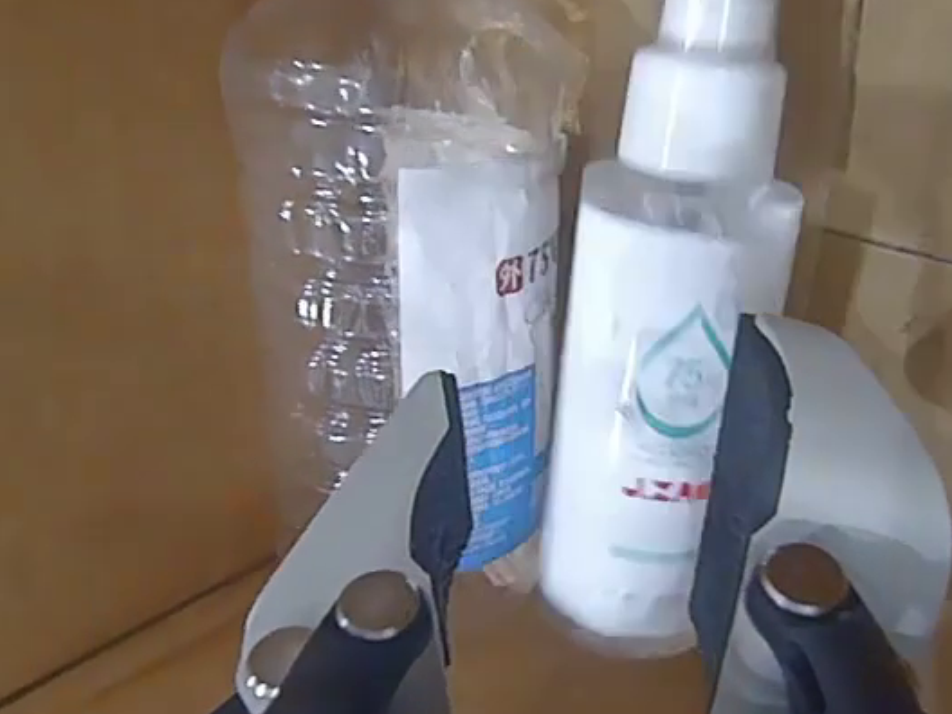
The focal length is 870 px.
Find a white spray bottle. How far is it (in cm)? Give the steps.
Pixel: (689, 226)
Edges: (574, 243), (786, 286)
Size in pixels = sqrt((786 - 574)**2 + (286 - 243)**2) = 216 px
Physical size ~ 3.7 cm
Depth = focal length * physical size / size in pixels = 870 * 3.7 / 216 = 14.9 cm
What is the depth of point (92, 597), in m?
0.197
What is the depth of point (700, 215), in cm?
13.9
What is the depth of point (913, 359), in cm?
15.8
